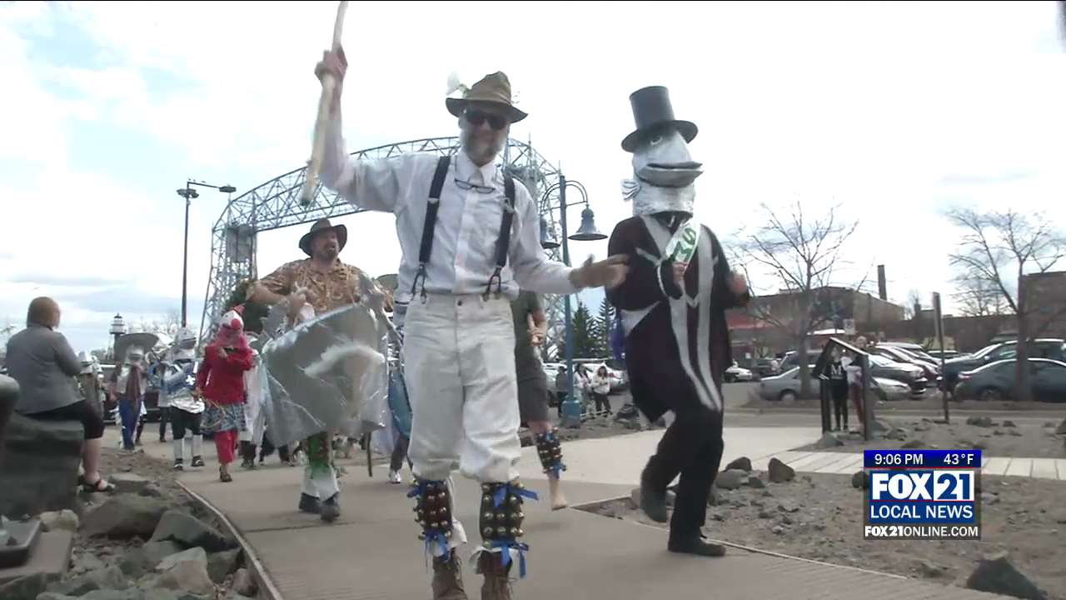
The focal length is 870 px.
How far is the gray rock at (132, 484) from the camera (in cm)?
718.0
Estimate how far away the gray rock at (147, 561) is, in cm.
429.3
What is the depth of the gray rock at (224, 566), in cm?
435.5
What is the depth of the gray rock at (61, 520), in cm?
495.7
